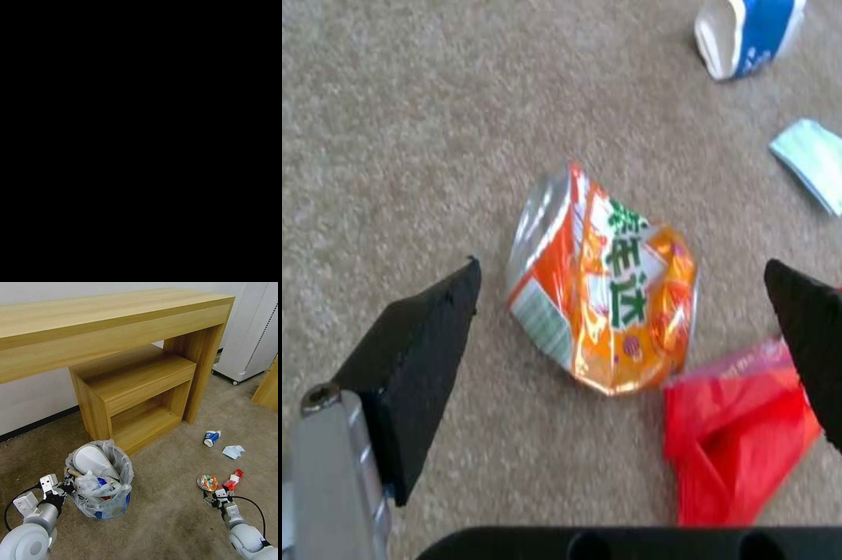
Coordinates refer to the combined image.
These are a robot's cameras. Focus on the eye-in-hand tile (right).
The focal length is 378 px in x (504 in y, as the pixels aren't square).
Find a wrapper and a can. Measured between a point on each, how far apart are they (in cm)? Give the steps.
Wrapper: at (733, 435), depth ~ 19.7 cm
Can: at (603, 303), depth ~ 21.0 cm
Gap across the image ~ 8.5 cm
Depth gap = 21.0 - 19.7 = 1.3 cm
Straight-line distance = sqrt(gap across the image**2 + depth gap**2) = sqrt(8.5**2 + 1.3**2) = 8.6 cm
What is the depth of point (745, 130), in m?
0.39
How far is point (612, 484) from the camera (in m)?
0.20
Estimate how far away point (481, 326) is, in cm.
20.3
